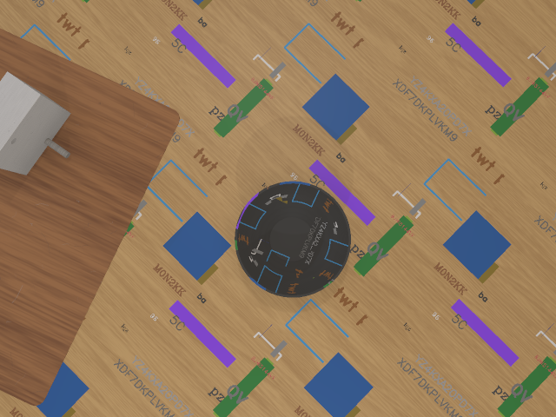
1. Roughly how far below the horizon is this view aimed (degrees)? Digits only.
87
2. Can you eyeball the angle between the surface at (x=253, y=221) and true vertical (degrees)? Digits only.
37
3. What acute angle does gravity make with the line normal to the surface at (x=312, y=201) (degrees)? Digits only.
53
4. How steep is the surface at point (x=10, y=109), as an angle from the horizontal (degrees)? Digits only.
0
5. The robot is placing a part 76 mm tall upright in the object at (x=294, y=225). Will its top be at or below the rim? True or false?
False
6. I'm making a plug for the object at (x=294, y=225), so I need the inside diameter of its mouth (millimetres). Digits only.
105
